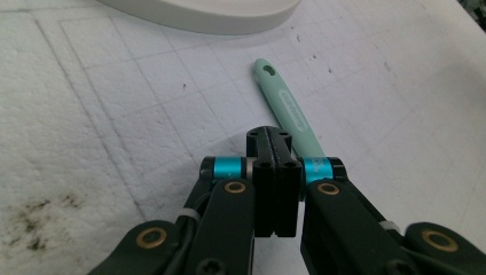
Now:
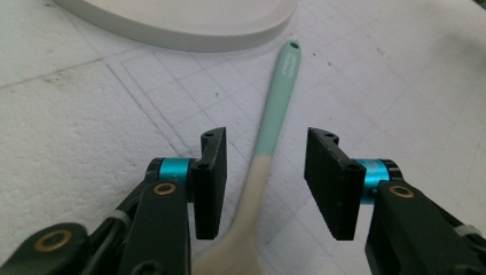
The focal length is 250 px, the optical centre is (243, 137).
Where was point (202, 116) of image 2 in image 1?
[158, 111]
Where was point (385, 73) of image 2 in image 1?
[389, 93]
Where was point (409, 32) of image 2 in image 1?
[420, 51]
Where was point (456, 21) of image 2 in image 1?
[466, 48]
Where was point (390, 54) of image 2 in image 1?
[397, 71]
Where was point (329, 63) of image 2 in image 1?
[330, 70]
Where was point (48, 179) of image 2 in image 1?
out of view
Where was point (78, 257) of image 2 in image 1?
on the gripper
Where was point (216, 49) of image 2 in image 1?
[195, 28]
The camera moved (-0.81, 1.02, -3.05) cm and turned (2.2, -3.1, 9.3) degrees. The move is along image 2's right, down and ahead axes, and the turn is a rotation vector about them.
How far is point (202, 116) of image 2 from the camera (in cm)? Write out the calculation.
Same point in image 1: (158, 111)
Lens distortion: small
Corrected for the turn = (158, 111) rotated by (-2.2, 3.1, -9.3) degrees = (171, 134)
Shift in x = 171 - 202 = -31 px
Pixels from centre = 171 - 243 = -72 px
Depth = (focal length · move right - pixels from centre · move ahead) / shift = (250 · (-0.81) - (-72) · (-3.05)) / (-31) = (-202.5 - 219.6) / (-31) = -422.1 / (-31) = 13.6 cm
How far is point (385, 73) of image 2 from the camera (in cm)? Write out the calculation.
Same point in image 1: (389, 93)
Lens distortion: small
Corrected for the turn = (389, 93) rotated by (-2.2, 3.1, -9.3) degrees = (398, 77)
Shift in x = 398 - 385 = 13 px
Pixels from centre = 398 - 243 = 155 px
Depth = (focal length · move right - pixels from centre · move ahead) / shift = (250 · (-0.81) - 155 · (-3.05)) / 13 = (-202.5 - (-472.75)) / 13 = 270.25 / 13 = 20.8 cm
